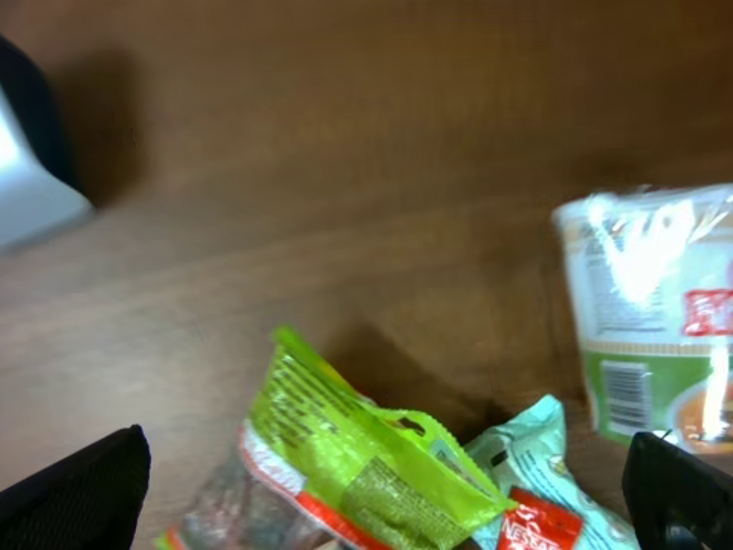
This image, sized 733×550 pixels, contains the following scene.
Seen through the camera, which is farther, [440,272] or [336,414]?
[440,272]

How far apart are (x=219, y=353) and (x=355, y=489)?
0.119 metres

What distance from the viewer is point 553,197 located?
284 mm

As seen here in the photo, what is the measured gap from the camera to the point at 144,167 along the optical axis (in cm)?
33.2

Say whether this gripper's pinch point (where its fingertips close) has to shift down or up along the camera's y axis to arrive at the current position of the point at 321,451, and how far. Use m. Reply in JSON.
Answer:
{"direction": "down", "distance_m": 0.053}

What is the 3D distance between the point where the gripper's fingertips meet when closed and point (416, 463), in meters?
0.159

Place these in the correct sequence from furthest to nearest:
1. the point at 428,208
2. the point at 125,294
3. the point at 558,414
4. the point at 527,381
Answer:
the point at 125,294
the point at 428,208
the point at 527,381
the point at 558,414

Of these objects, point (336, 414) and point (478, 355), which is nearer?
point (336, 414)

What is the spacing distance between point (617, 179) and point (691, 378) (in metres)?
0.132

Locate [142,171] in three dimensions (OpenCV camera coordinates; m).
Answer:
(-0.147, -0.068, 0.331)

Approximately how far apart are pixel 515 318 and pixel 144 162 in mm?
257

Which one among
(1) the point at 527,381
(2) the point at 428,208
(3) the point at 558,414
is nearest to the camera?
(3) the point at 558,414

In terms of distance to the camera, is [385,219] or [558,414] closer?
[558,414]

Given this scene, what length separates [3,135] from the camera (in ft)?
0.901

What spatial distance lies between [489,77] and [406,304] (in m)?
0.149

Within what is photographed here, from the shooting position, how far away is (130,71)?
13.55 inches

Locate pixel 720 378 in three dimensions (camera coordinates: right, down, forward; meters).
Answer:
(0.140, 0.041, 0.189)

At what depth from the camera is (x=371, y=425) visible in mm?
245

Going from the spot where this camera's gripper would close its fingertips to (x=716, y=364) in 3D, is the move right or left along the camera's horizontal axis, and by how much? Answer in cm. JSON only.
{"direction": "right", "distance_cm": 13.4}

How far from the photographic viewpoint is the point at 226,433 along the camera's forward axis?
11.68 inches

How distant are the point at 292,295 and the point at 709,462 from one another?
0.246 m

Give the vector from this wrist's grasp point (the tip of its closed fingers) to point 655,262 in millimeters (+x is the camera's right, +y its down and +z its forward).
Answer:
(112, -40, 97)

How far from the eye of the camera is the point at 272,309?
0.303 metres

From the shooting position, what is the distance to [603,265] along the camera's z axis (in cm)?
20.5

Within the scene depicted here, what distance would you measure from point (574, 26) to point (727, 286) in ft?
0.634

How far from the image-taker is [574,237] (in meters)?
0.215

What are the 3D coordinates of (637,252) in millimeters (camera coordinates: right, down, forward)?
(110, -9, 195)
